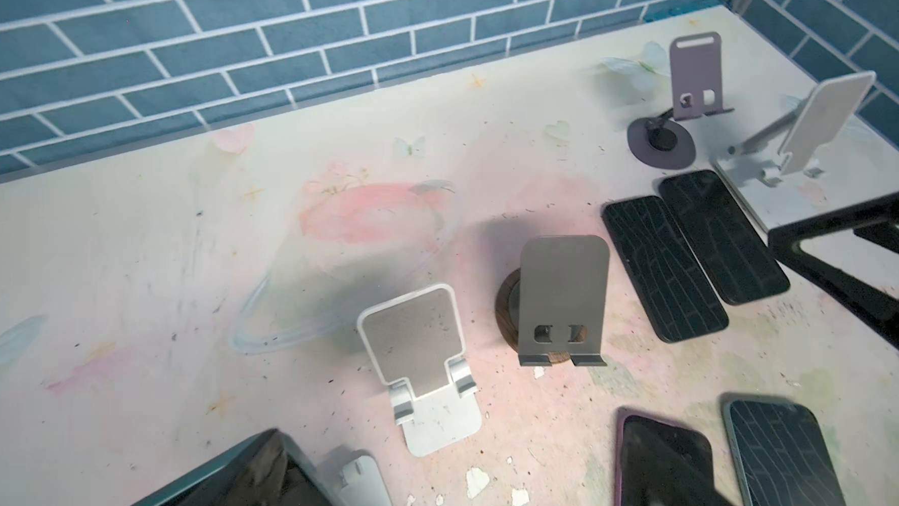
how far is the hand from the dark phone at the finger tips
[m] Approximately 0.053 m.
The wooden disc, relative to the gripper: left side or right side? Looks like right.
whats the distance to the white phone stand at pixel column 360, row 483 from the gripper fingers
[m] About 0.226 m.
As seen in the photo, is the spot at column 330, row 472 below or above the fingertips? In the photo, the spot at column 330, row 472 is below the fingertips.
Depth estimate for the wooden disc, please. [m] Looks like 0.323 m.
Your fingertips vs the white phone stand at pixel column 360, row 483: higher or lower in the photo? In the photo, the fingertips appear higher than the white phone stand at pixel column 360, row 483.
